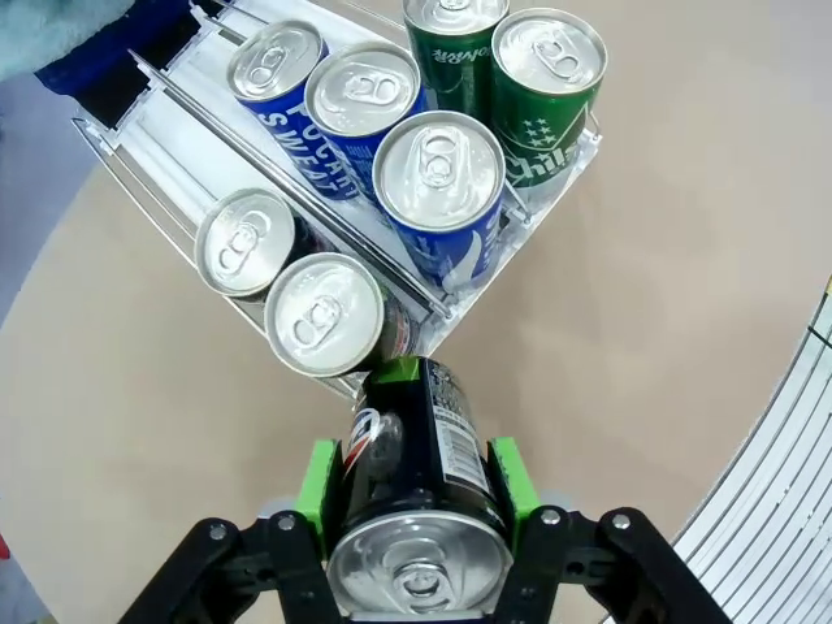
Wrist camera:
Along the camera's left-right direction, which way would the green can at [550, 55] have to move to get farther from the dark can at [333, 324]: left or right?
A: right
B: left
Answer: A
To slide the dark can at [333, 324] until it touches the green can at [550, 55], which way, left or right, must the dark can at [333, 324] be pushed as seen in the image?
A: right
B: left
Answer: A
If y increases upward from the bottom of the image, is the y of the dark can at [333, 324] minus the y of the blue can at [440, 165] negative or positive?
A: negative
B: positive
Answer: A
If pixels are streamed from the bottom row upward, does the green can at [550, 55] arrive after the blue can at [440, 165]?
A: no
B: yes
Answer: B
